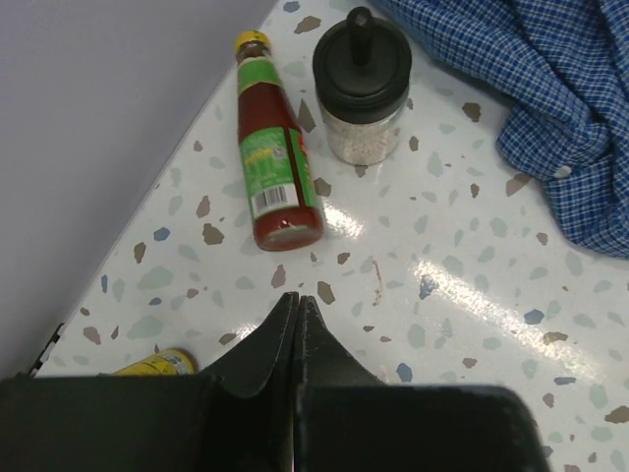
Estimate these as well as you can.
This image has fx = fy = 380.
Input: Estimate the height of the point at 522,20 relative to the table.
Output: About 5 centimeters.
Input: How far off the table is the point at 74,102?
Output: About 9 centimeters.
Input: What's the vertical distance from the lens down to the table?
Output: About 33 centimeters.
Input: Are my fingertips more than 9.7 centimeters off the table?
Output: Yes.
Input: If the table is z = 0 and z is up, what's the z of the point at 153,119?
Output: About 2 centimeters.
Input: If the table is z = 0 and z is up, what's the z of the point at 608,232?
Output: About 4 centimeters.
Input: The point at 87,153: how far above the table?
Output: About 6 centimeters.
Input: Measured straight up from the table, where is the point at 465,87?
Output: About 0 centimeters.
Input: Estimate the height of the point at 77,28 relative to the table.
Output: About 12 centimeters.
